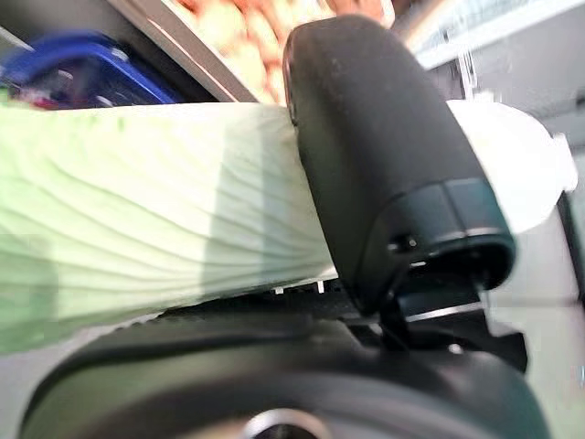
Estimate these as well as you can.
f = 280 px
From the viewpoint of this shot, is point (257, 89) under 1000mm away? yes
Camera distance of point (96, 225)? Tell me briefly. Maybe 88mm.
Estimate the distance from the camera to point (277, 67). Tell me briefly. Approximately 528mm.
is point (132, 101) more distant from the lens than point (91, 251) yes
does point (96, 32) exceed 800mm in distance from the camera no
